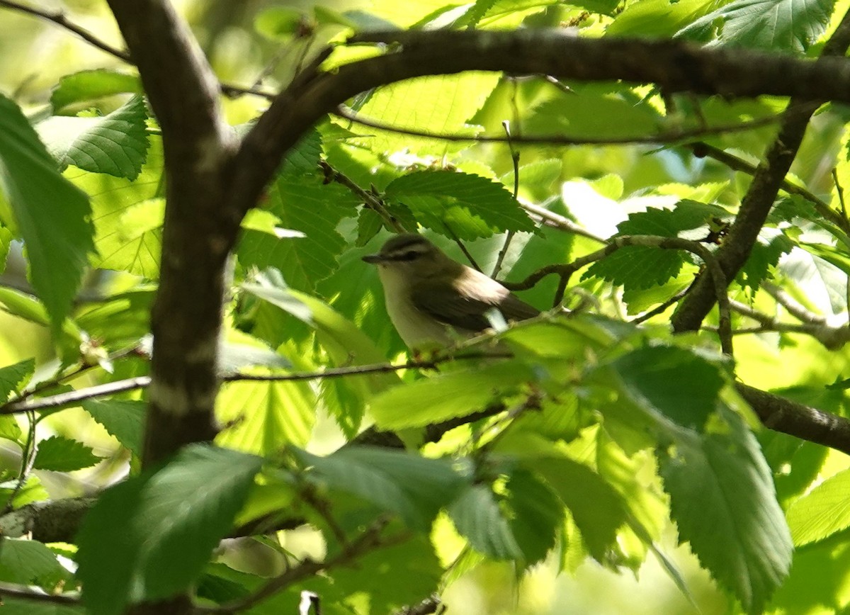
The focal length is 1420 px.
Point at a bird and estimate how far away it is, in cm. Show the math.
Location: (439, 294)
Edge pixels: (363, 258), (533, 317)
Size in pixels = √((533 − 363)² + (317 − 258)²) = 180 px
True size ≈ 8.7 cm
Depth = focal length × true size / size in pixels = 1420 × 8.7 / 180 = 68.6 cm
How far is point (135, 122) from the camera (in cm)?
44.7
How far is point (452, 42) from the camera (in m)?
0.350
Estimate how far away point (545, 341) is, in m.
0.366
